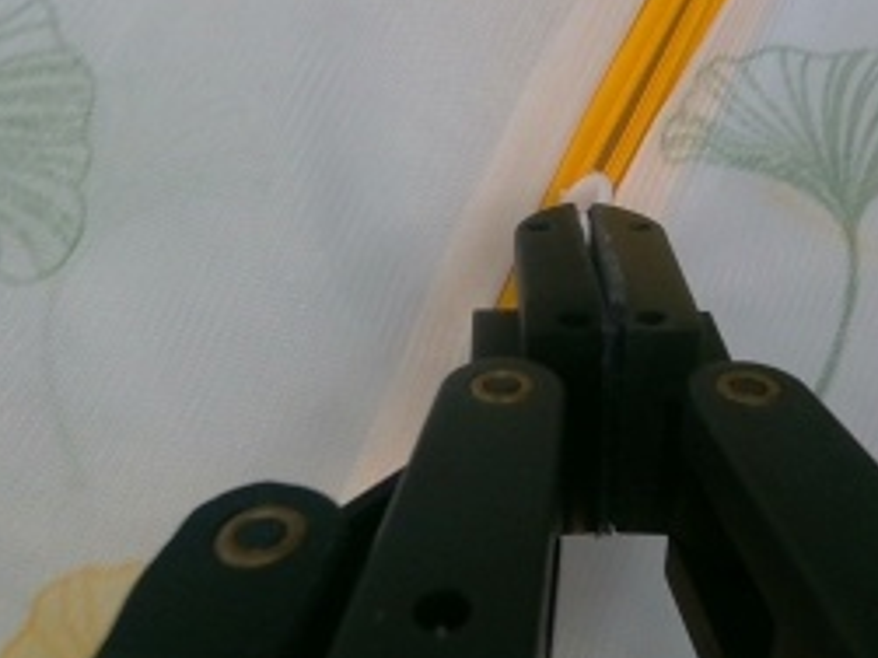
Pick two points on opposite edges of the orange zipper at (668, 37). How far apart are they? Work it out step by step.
True size ~ 1.1 cm
Edge pixels: (636, 19), (694, 52)
Size in pixels = sqrt((694 - 636)**2 + (52 - 19)**2) = 67 px
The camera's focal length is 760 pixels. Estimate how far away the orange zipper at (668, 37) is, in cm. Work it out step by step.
Depth = focal length * true size / size in pixels = 760 * 1.1 / 67 = 12.5 cm
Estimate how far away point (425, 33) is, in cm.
12.0
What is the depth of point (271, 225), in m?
0.112
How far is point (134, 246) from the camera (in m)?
0.109
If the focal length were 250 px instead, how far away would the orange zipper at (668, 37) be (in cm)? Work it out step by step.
Depth = focal length * true size / size in pixels = 250 * 1.1 / 67 = 4.1 cm
